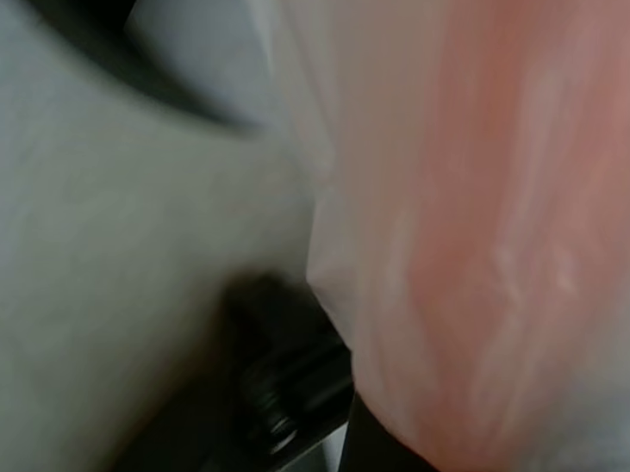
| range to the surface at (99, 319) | 0.538 m |
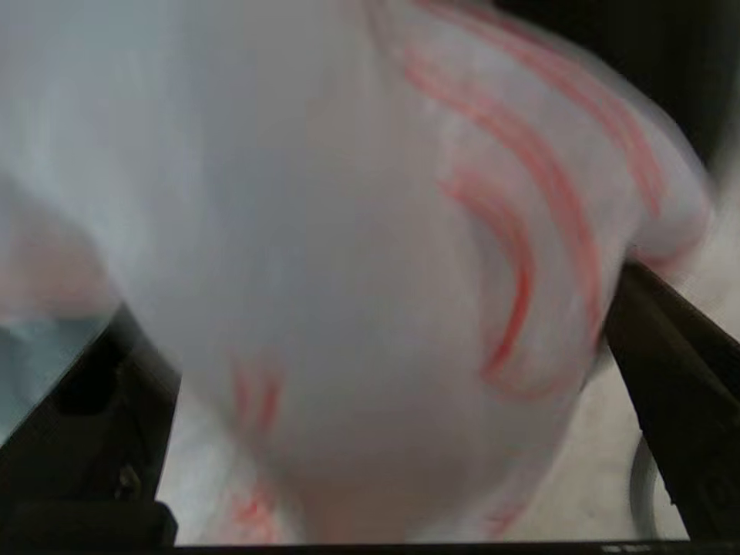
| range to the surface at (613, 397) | 0.409 m |
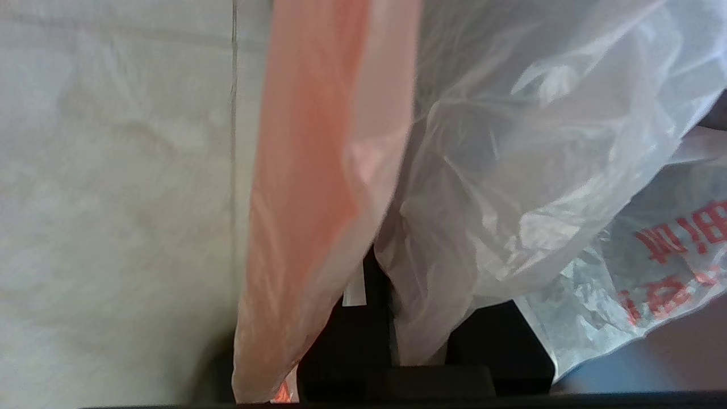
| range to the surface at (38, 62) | 0.259 m |
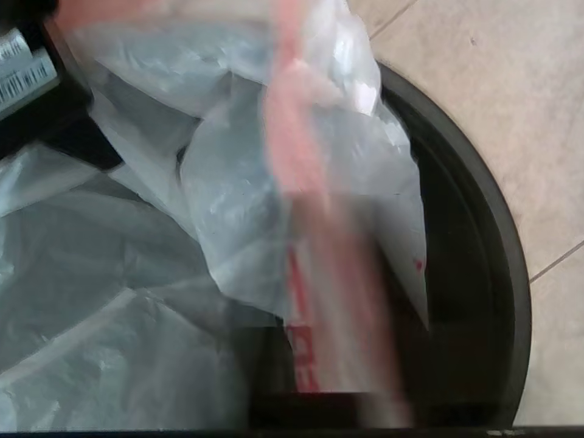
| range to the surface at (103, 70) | 0.164 m |
